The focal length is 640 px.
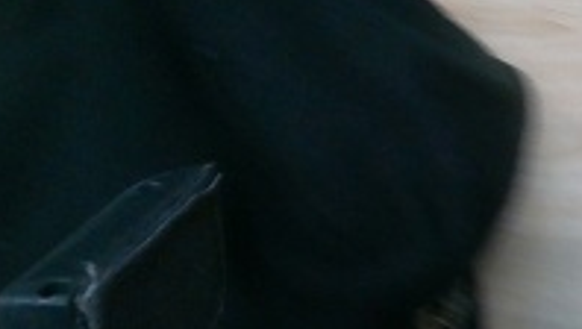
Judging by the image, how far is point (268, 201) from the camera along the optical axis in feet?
0.591

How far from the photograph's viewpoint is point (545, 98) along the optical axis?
0.820 ft

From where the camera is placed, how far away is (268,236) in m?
0.176

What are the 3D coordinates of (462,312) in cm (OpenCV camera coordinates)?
(5.5, 4.7, 19.7)

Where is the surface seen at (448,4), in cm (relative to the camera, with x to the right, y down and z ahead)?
(7.4, -7.6, 29.5)

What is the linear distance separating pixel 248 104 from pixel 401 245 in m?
0.061

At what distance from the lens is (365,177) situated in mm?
187

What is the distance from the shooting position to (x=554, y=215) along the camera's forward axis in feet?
0.717

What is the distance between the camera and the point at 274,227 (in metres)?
0.177

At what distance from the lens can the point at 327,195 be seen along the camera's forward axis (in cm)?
18.2

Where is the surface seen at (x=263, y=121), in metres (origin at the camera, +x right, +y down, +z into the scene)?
(-0.007, -0.012, 0.190)

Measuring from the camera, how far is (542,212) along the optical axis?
0.220 meters

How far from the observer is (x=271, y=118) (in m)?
0.191
